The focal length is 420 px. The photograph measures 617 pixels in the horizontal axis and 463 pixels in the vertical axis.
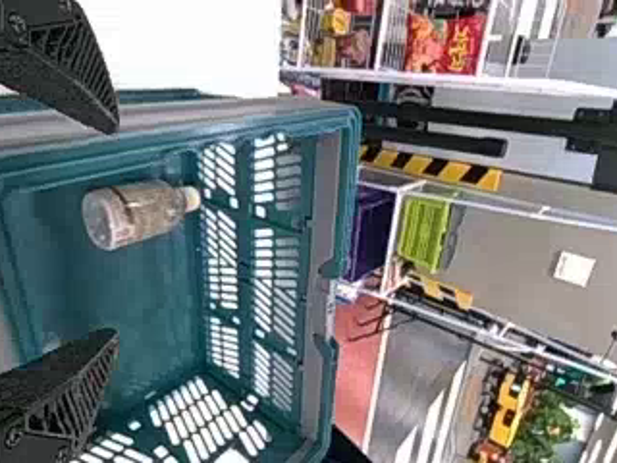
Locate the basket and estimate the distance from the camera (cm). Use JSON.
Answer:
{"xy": [336, 203], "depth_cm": 41.3}

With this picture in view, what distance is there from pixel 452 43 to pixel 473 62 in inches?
3.26

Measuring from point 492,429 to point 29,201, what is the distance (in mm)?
9275

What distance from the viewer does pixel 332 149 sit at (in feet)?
1.307

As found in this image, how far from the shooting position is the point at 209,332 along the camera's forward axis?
2.063 feet

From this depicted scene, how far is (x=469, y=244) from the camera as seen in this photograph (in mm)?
2153

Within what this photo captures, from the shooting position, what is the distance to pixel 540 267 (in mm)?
1970

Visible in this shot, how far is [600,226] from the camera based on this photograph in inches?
62.10

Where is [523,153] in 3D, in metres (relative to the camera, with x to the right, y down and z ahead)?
(0.968, -0.354, 1.944)

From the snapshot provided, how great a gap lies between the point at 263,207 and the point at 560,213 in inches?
64.86

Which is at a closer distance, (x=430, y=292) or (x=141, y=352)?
(x=141, y=352)

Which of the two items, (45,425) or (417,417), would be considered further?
(417,417)

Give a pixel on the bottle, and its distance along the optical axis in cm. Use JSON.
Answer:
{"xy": [137, 211], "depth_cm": 43.4}

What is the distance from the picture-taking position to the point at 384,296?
2115 millimetres

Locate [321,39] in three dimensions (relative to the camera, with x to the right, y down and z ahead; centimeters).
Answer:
(3.9, -63.5, 137.9)

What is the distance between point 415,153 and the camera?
2.242 meters

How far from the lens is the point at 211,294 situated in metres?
0.595

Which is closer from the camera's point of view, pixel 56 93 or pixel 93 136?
pixel 56 93

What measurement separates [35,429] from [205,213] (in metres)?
0.441
